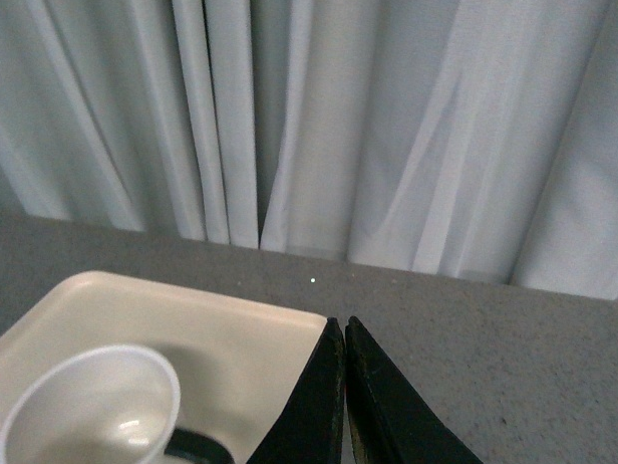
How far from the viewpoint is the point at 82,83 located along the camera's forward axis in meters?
0.41

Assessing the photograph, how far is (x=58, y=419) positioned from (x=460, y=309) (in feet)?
1.17

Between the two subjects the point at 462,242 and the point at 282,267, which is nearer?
the point at 462,242

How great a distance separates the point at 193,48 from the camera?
0.35 metres

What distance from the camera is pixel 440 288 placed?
0.44m

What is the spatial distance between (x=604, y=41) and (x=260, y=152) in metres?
0.31

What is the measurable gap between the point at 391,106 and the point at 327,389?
316 mm

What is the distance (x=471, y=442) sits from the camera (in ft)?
0.97

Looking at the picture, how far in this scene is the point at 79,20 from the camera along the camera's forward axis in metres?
0.39

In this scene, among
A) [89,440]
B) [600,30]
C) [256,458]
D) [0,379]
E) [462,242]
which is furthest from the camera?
[462,242]

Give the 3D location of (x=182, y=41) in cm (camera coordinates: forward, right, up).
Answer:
(35.4, -11.2, 16.8)

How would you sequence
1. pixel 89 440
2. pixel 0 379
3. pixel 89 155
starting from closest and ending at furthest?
pixel 89 440 < pixel 0 379 < pixel 89 155

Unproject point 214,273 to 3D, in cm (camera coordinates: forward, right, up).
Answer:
(46.0, -10.9, -4.8)

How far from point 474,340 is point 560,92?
0.23 metres

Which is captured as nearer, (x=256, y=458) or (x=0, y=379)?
(x=256, y=458)

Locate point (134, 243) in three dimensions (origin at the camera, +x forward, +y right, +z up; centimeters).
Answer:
(51.1, -22.3, -1.5)

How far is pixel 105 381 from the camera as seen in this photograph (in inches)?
10.49

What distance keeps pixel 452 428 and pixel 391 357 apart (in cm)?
7.8

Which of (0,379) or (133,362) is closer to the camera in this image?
(133,362)

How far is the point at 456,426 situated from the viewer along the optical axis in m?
0.30

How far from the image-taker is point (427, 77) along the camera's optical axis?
1.030 ft

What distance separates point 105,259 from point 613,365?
54.4 centimetres

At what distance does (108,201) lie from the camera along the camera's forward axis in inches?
19.94
